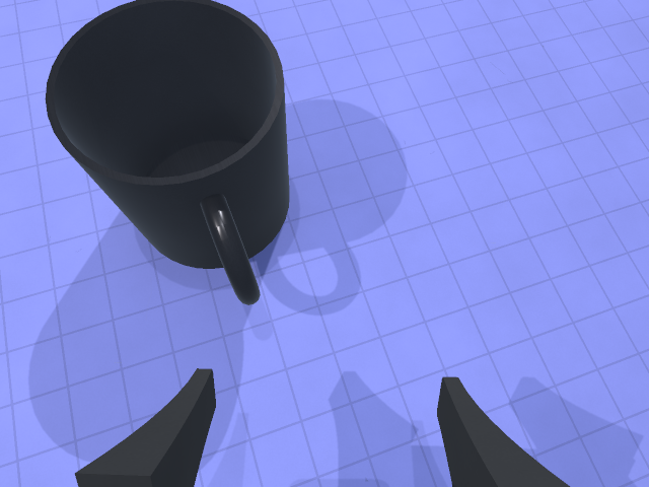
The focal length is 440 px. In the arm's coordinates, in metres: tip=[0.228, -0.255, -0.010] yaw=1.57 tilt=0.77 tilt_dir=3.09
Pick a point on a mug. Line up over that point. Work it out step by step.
Mug: pixel (181, 121)
Going straight down, the gripper lands at: (317, 396)
Offset right in the image ~ -0.085 m
Offset up in the image ~ 0.145 m
Image right, in the arm's axes = (cos(yaw), sin(yaw)) = (cos(1.57), sin(1.57)) = (0.001, 1.000)
Image up, in the arm's axes = (-sin(yaw), cos(yaw)) = (-1.000, 0.001)
Move = offset right * image right + offset up * image up = -0.085 * (0.001, 1.000) + 0.145 * (-1.000, 0.001) = (-0.145, -0.085) m
Target = tip + move = (0.228, -0.255) + (-0.145, -0.085) = (0.083, -0.340) m
Distance to move = sqrt((-0.145)**2 + (-0.085)**2) = 0.168 m
Lined up already (within 0.02 m)? 0.168 >= 0.02, so no
